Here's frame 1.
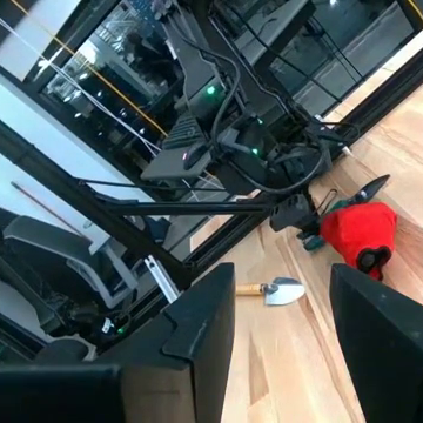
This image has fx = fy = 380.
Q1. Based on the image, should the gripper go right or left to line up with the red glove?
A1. right

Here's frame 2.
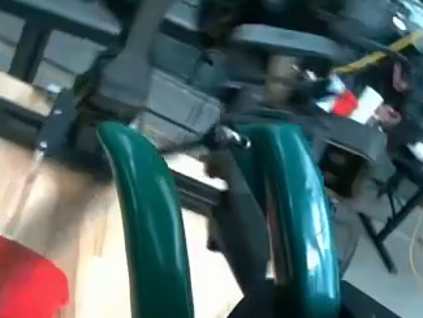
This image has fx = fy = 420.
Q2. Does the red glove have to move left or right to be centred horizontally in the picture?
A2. right

